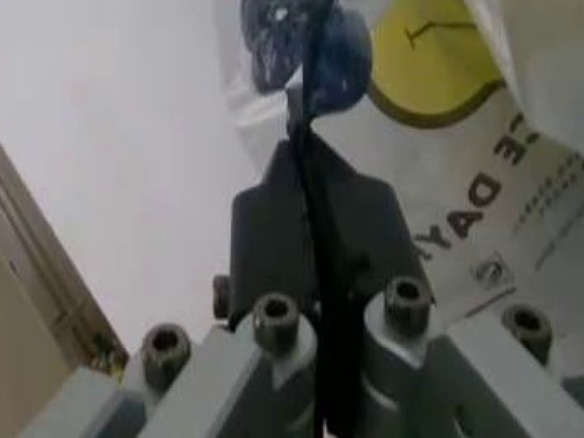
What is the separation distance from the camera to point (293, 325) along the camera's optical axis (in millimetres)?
91

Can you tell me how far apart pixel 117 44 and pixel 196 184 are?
0.172 meters

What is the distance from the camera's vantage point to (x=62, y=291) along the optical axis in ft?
10.933

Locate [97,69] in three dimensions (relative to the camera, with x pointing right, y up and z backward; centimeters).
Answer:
(-26.9, 15.4, -71.7)

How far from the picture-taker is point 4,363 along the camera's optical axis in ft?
6.478

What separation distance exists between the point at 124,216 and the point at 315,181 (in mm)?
734

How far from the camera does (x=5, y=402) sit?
76.44 inches

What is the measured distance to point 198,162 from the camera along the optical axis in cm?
69.2

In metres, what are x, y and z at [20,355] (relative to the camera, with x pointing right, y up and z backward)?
(-1.046, -0.394, -2.024)

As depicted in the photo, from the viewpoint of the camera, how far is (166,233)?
775mm

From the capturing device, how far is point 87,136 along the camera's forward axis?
781 millimetres

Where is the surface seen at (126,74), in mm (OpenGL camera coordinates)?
(-221, 143, -694)

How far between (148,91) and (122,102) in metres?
0.053

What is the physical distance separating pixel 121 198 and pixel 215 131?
0.731 feet

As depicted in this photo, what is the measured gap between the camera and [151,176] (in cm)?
74.7

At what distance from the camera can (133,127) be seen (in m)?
0.729
